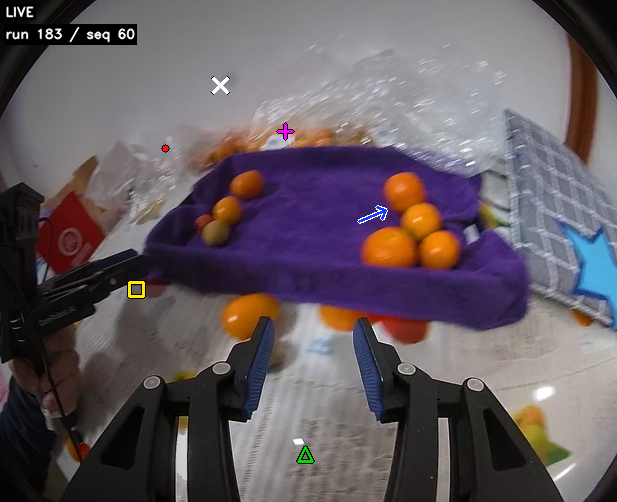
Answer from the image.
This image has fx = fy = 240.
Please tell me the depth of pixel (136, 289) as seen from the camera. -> 8.6 inches
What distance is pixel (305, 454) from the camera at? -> 4.2 inches
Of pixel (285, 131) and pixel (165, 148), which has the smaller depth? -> Pixel (165, 148)
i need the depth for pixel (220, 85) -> 15.3 inches
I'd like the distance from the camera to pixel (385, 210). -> 9.1 inches
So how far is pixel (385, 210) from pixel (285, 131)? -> 9.9 inches
